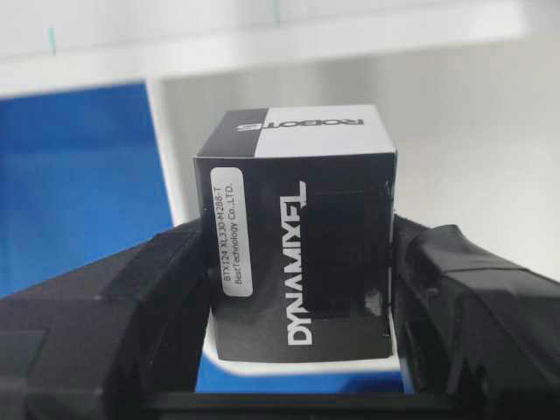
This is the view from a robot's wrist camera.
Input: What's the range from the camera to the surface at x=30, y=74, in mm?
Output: 262 mm
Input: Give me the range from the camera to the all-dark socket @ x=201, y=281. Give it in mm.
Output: not in frame
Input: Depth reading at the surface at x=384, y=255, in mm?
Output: 132 mm
